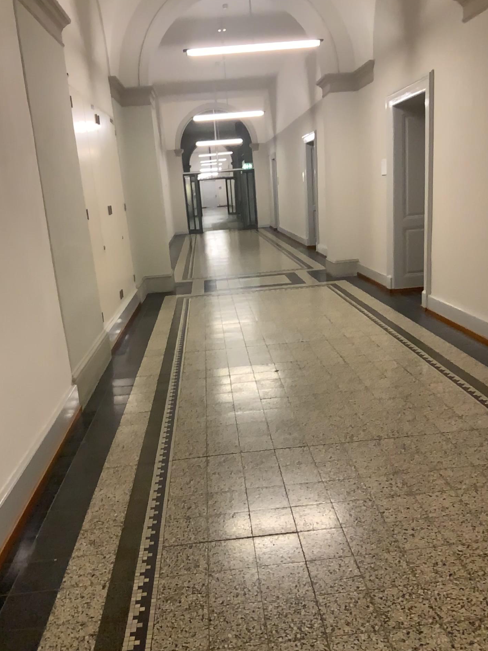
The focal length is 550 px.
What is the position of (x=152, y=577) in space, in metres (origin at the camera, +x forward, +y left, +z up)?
(2.23, 0.37, -1.01)

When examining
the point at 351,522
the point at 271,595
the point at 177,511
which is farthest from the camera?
the point at 177,511

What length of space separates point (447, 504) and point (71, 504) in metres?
1.83

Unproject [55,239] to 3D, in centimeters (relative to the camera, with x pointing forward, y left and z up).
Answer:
(387, 132, 60)

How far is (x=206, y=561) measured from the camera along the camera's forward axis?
230cm

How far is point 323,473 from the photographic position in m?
2.93

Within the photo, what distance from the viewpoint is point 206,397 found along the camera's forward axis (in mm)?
4066

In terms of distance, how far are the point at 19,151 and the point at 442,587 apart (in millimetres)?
2984

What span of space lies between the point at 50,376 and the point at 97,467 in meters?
0.67

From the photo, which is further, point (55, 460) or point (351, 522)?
point (55, 460)

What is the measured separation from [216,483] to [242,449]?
383 mm

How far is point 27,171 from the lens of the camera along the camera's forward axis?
3.17m

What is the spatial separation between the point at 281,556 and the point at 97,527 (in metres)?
0.90

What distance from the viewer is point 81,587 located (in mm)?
2208

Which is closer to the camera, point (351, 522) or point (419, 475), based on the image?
point (351, 522)

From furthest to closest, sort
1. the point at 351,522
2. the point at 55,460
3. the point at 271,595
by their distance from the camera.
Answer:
1. the point at 55,460
2. the point at 351,522
3. the point at 271,595

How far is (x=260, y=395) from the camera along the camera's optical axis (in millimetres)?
4036

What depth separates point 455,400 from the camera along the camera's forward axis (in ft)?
12.1

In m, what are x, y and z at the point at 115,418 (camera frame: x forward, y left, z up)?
(3.81, 0.88, -0.64)

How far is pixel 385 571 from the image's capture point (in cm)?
217

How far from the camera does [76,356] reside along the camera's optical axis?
4.24 metres

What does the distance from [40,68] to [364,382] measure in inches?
127
